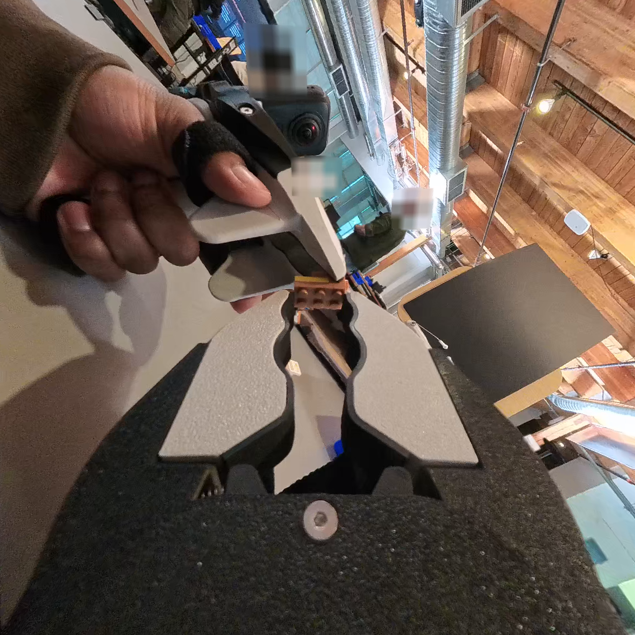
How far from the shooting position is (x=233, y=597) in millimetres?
42

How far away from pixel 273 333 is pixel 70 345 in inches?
4.45

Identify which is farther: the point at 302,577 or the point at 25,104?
the point at 25,104

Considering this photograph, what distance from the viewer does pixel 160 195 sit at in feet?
0.501

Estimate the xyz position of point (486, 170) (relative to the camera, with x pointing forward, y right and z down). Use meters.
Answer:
(4.597, 2.655, -2.314)

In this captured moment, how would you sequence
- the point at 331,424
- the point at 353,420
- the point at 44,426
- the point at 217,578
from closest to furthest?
the point at 217,578 < the point at 353,420 < the point at 44,426 < the point at 331,424

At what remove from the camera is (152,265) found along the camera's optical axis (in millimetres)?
168

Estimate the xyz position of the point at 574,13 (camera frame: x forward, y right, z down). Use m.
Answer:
(2.209, 1.961, -2.317)

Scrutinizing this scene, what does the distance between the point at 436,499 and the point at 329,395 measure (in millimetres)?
363

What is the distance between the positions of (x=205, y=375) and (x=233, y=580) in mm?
49

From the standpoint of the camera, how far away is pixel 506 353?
0.663m

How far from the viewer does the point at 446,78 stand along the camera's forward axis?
292.1cm

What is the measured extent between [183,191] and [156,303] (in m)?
0.090

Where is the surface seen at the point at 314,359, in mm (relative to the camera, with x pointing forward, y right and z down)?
(446, -4, 63)

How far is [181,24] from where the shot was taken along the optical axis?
2.475 meters

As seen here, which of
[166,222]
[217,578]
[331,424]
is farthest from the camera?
[331,424]

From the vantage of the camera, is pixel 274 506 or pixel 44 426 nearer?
pixel 274 506

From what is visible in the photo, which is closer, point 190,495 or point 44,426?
point 190,495

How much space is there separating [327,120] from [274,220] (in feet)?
0.448

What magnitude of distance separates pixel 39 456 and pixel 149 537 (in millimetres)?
100

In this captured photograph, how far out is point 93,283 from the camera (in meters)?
0.176

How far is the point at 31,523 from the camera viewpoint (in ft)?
0.329

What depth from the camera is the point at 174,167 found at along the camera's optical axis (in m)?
0.150
